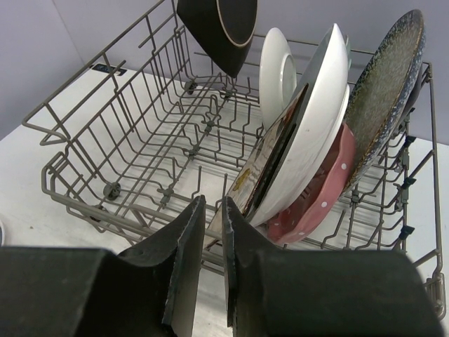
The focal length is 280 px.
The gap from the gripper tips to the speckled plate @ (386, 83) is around 0.326m.
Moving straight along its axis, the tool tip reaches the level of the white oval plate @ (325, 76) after 0.100m.
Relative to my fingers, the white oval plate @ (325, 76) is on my right.
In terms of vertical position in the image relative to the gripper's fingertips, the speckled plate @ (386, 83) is further up.
